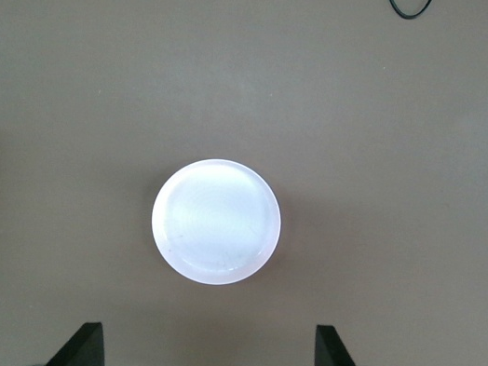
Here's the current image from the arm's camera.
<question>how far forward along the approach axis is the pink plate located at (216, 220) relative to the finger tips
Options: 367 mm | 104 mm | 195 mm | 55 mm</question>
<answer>367 mm</answer>
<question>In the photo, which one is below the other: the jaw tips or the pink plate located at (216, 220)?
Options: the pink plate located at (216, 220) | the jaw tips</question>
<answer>the jaw tips</answer>
